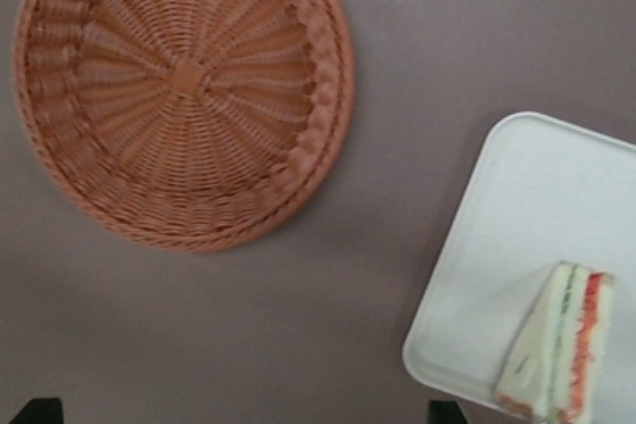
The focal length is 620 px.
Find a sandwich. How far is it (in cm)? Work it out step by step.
Position in the image: (557, 348)
Endpoints: (519, 332), (600, 359)
Apparent size = √((600 - 519)² + (359 - 332)²) = 85 px
Actual size ≈ 7.5 cm
Distance = focal length × actual size / apparent size = 620 × 7.5 / 85 = 54.7 cm
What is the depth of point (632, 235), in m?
0.532
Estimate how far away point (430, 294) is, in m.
0.565
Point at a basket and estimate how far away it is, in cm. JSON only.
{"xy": [183, 67], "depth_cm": 54.0}
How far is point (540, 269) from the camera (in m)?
0.549
